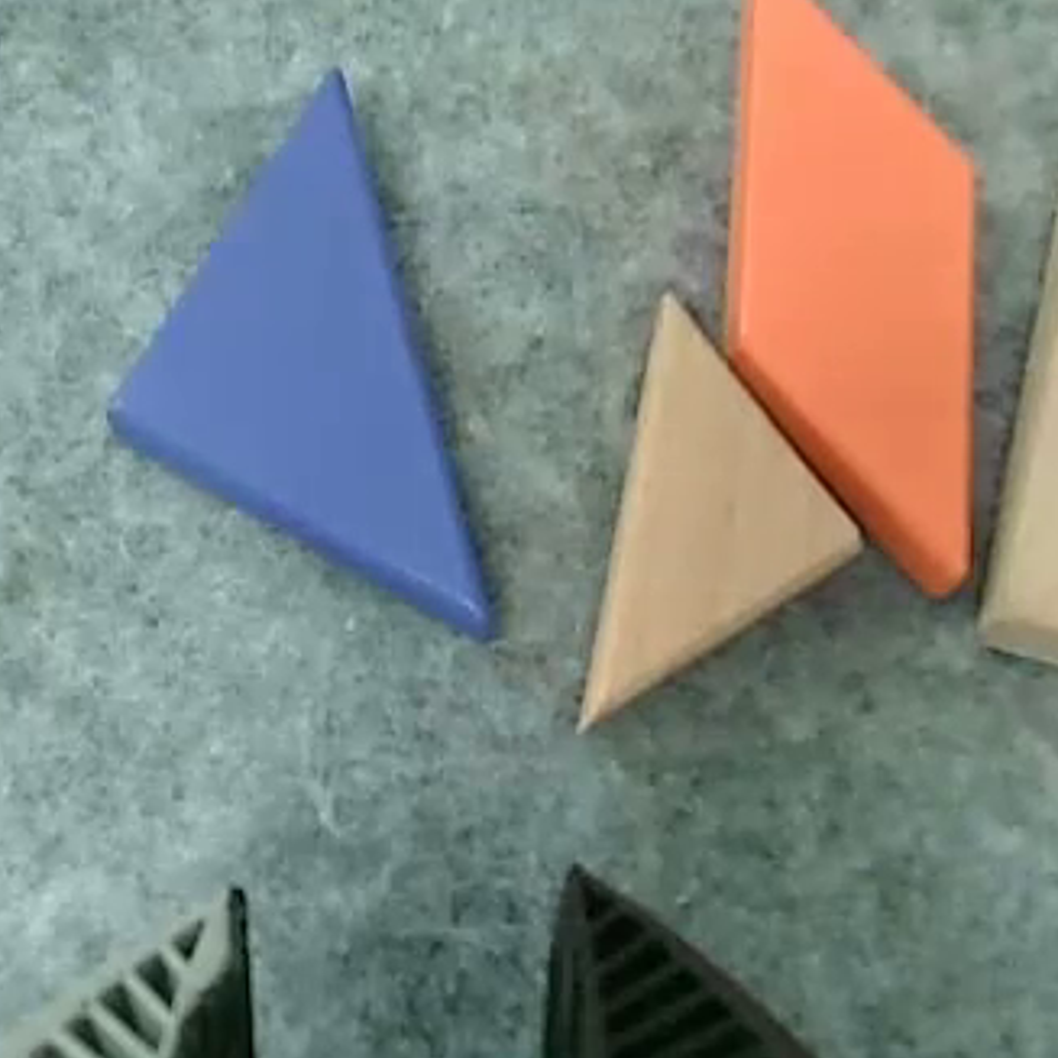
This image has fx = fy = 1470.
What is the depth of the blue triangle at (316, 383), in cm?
16.2
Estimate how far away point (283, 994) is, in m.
0.154
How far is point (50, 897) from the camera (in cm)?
15.6
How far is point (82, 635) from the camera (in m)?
0.160
